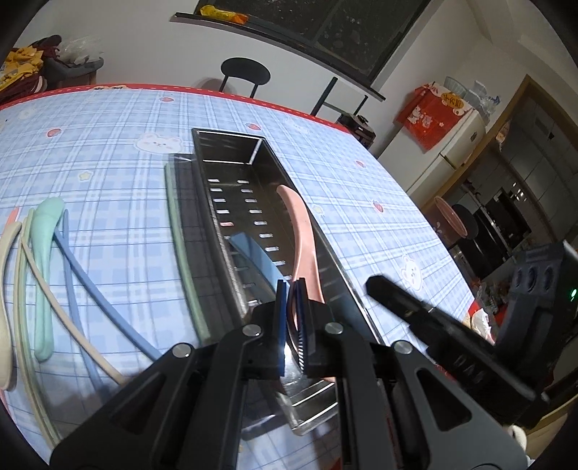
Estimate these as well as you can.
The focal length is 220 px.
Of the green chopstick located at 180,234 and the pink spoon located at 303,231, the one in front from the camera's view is the pink spoon.
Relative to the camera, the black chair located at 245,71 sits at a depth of 0.825 m.
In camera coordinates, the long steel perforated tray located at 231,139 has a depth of 0.244 m.
